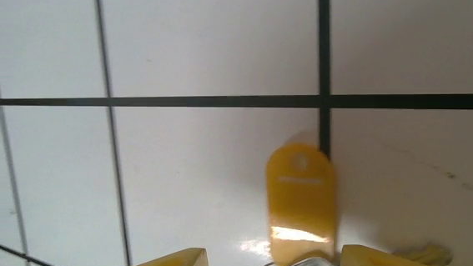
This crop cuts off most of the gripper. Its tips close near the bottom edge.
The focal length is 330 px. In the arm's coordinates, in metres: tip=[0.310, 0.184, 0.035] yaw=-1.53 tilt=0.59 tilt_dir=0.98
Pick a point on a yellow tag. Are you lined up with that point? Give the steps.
Yellow tag: pixel (301, 176)
Where the gripper would land: (301, 237)
Gap right in the picture ≈ 0.001 m
Gap up in the picture ≈ 0.021 m
Picture right, in the arm's axes = (cos(yaw), sin(yaw)) = (cos(-1.53), sin(-1.53)) = (0.041, -0.999)
Picture up, in the arm's axes = (-sin(yaw), cos(yaw)) = (0.999, 0.041)
Move = gap right · picture right + gap up · picture up = 0.001 · (0.041, -0.999) + 0.021 · (0.999, 0.041) = (0.021, 0.000) m
Goal = tip + move = (0.310, 0.184) + (0.021, 0.000) = (0.331, 0.184) m
Distance to move = √(0.021² + 0.000²) = 0.021 m
Lined up (within 0.02 m)? 0.021 ≥ 0.02, so no
